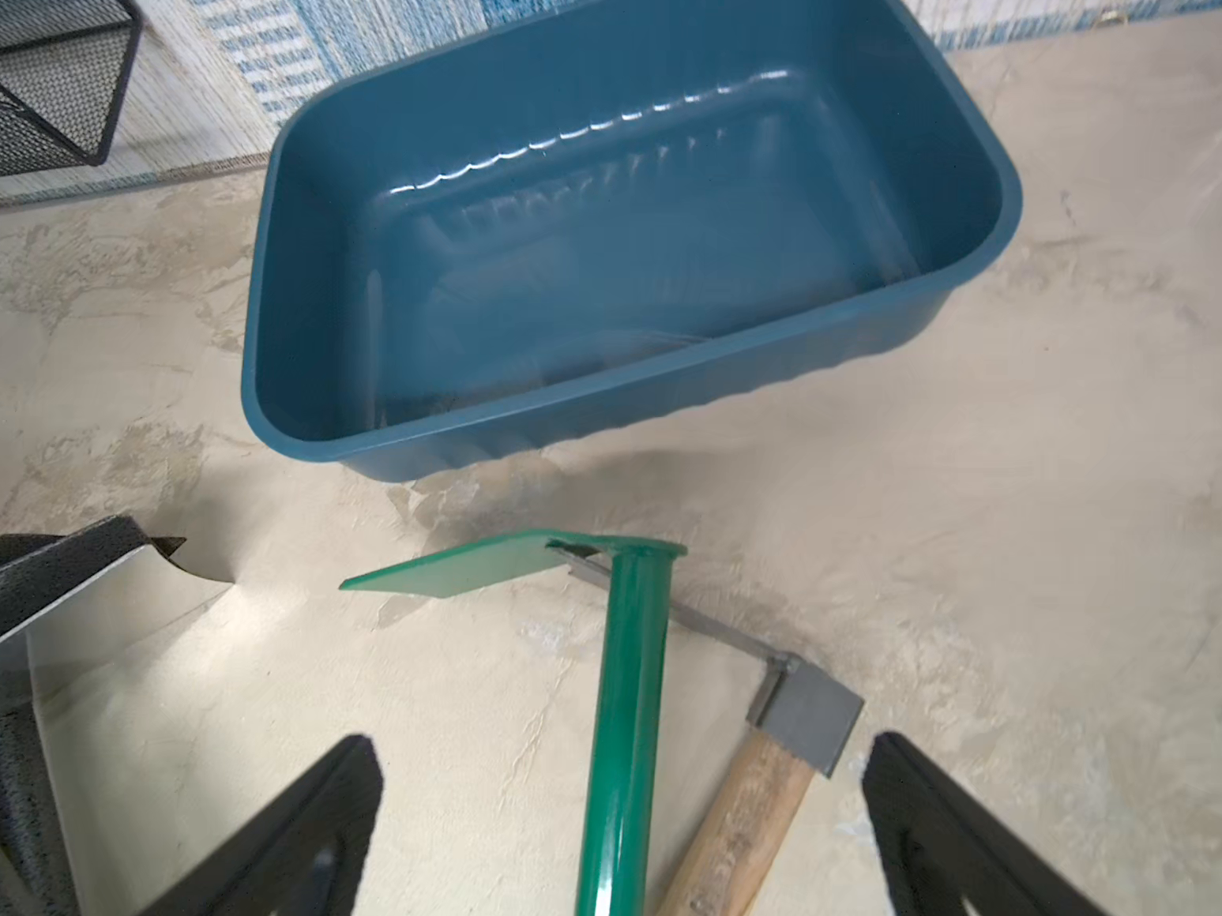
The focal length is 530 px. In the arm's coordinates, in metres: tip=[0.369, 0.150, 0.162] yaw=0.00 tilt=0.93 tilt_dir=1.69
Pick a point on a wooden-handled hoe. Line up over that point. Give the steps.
Wooden-handled hoe: pixel (740, 836)
Going straight down, the gripper lands at: (679, 760)
Offset right in the picture ≈ 0.022 m
Offset up in the picture ≈ -0.023 m
Picture right, in the arm's axes = (cos(yaw), sin(yaw)) = (cos(0.00), sin(0.00)) = (1.000, 0.000)
Picture up, in the arm's axes = (-sin(yaw), cos(yaw)) = (0.000, 1.000)
Move = offset right * picture right + offset up * picture up = 0.022 * (1.000, 0.000) + (-0.023) * (0.000, 1.000) = (0.022, -0.023) m
Goal = tip + move = (0.369, 0.150) + (0.022, -0.023) = (0.391, 0.127) m
Length of the move = sqrt(0.022^2 + (-0.023)^2) = 0.032 m
Lined up before moving (within 0.02 m)? 0.032 >= 0.02, so no
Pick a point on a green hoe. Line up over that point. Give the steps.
Green hoe: pixel (627, 740)
Going straight down, the gripper lands at: (679, 760)
Offset right in the picture ≈ -0.014 m
Offset up in the picture ≈ 0.006 m
Picture right, in the arm's axes = (cos(yaw), sin(yaw)) = (cos(0.00), sin(0.00)) = (1.000, 0.000)
Picture up, in the arm's axes = (-sin(yaw), cos(yaw)) = (0.000, 1.000)
Move = offset right * picture right + offset up * picture up = -0.014 * (1.000, 0.000) + 0.006 * (0.000, 1.000) = (-0.014, 0.006) m
Goal = tip + move = (0.369, 0.150) + (-0.014, 0.006) = (0.355, 0.156) m
Length of the move = sqrt((-0.014)^2 + 0.006^2) = 0.015 m
Lined up before moving (within 0.02 m)? 0.015 < 0.02, so yes
